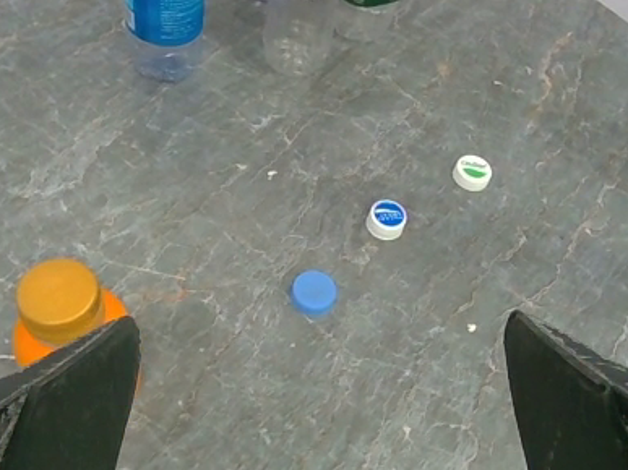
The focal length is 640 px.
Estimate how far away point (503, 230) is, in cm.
53.5
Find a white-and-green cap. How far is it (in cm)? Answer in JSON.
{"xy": [473, 172], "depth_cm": 55.2}
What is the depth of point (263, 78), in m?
0.591
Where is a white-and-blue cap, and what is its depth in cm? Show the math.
Position in the image: (387, 219)
Edges: (377, 239), (395, 202)
Size in the image = sqrt((395 - 377)^2 + (239 - 202)^2) = 41 px
True size: about 3.3 cm
Distance = focal length * true size / size in the image = 640 * 3.3 / 41 = 51.5 cm
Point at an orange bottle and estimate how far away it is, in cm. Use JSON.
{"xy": [60, 303], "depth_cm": 31.0}
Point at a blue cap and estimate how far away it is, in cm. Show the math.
Position in the image: (314, 290)
Edges: (291, 293), (338, 293)
Size in the image = 338 - 291 = 47 px
True size: about 3.4 cm
Distance = focal length * true size / size in the image = 640 * 3.4 / 47 = 46.3 cm
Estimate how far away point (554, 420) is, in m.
0.119
